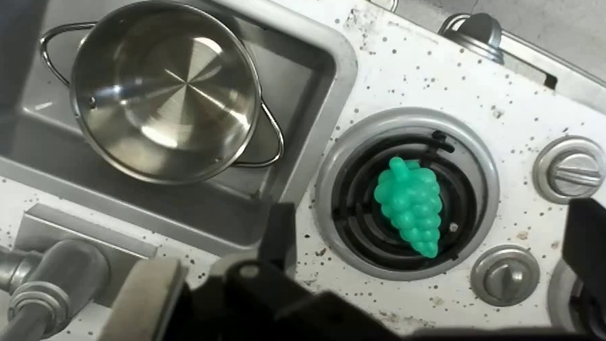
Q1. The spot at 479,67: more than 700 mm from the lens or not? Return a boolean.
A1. False

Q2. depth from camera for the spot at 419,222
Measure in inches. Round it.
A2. 12

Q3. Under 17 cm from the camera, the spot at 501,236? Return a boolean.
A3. False

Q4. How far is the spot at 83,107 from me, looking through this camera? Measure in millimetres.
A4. 361

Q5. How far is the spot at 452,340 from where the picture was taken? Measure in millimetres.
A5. 90

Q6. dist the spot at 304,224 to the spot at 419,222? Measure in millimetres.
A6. 94

